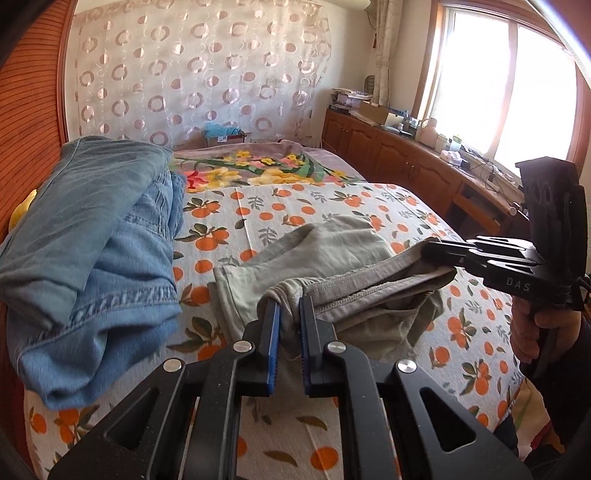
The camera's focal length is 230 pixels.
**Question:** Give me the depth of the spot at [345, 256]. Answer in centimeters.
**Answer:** Its depth is about 22.8cm.

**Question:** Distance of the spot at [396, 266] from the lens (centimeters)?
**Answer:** Approximately 15.2cm.

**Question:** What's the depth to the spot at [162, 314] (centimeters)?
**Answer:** About 11.9cm.

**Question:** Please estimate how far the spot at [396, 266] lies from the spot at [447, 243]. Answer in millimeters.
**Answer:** 50mm or so.

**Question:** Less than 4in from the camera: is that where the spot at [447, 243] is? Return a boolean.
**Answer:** False

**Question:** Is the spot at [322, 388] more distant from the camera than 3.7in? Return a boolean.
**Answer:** False

